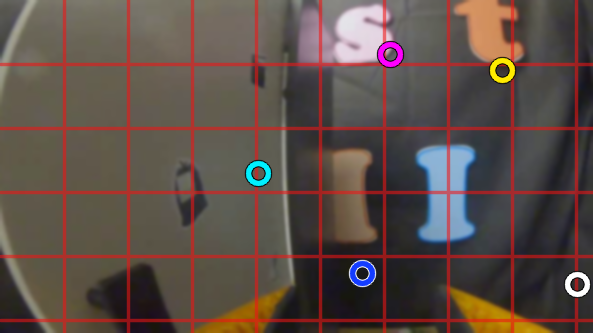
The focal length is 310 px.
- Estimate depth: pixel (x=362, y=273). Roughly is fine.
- 0.84 metres
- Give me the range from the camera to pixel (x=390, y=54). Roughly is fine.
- 0.78 metres
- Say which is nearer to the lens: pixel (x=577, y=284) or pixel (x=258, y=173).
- Pixel (x=258, y=173)
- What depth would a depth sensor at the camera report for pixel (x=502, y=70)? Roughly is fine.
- 0.65 metres
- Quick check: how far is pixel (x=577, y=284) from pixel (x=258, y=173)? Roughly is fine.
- 0.90 metres
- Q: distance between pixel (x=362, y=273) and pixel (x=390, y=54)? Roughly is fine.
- 0.74 metres
